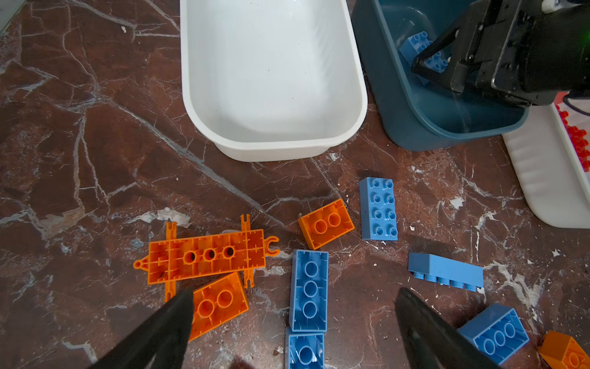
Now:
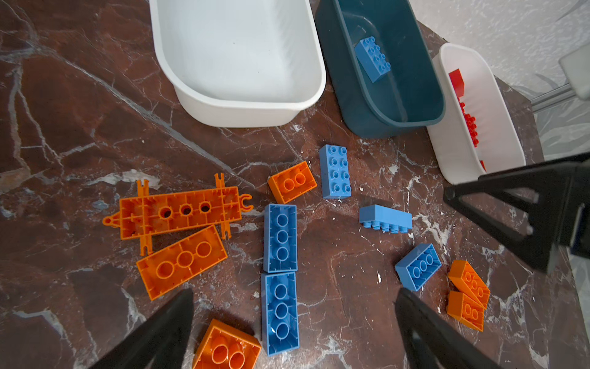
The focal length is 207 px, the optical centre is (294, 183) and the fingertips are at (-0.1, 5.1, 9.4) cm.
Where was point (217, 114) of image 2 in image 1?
[245, 154]
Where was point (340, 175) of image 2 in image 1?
[383, 215]
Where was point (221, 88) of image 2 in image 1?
[253, 119]
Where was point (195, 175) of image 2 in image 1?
[224, 213]
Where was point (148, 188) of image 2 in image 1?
[175, 230]
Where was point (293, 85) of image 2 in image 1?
[331, 111]
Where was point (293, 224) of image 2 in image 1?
[324, 273]
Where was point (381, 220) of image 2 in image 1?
[437, 275]
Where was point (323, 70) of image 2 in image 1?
[364, 92]
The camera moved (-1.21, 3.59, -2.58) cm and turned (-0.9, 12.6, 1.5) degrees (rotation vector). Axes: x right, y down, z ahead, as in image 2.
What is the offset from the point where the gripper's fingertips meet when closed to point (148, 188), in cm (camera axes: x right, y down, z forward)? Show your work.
Match in image 1: (175, 230)
Lens distortion: small
Without the rotation = (175, 230) rotated by (0.9, -12.6, -1.5) degrees = (107, 239)
Shift in y = 239 − 188 = 51 px
Pixels from centre = 239 − 183 = 56 px
Depth = (focal length × move down − pixels from centre × move ahead) ÷ shift = (207 × 3.59 − 56 × (-2.58)) ÷ 51 = (743.13 − (-144.48)) ÷ 51 = 887.61 ÷ 51 = 17.4 cm
Right of the camera = (x − centre x) × depth ÷ focal length = (148 − 294) × 17.4 ÷ 207 = -12.3 cm
Down from the camera = (y − centre y) × depth ÷ focal length = (188 − 183) × 17.4 ÷ 207 = 0.4 cm
Offset = (right, down, depth) − fingertips = (-12.3, 0.4, 17.4) − (-0.1, 5.1, 9.4) = (-12.2, -4.7, 8.0) cm
Would closing now pinch that exact spot? no
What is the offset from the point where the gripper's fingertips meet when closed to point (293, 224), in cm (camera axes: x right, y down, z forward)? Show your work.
Match in image 1: (324, 273)
Lens distortion: small
Without the rotation = (324, 273) rotated by (0.9, -12.6, -1.5) degrees = (280, 268)
Shift in y = 268 − 224 = 44 px
Pixels from centre = 268 − 183 = 85 px
Depth = (focal length × move down − pixels from centre × move ahead) ÷ shift = (207 × 3.59 − 85 × (-2.58)) ÷ 44 = (743.13 − (-219.3)) ÷ 44 = 962.43 ÷ 44 = 21.9 cm
Right of the camera ≈ 0.0 cm
Down from the camera ≈ 4.0 cm
Offset = (right, down, depth) − fingertips = (0.0, 4.0, 21.9) − (-0.1, 5.1, 9.4) = (0.1, -1.1, 12.5) cm
Would closing now pinch that exact spot? no
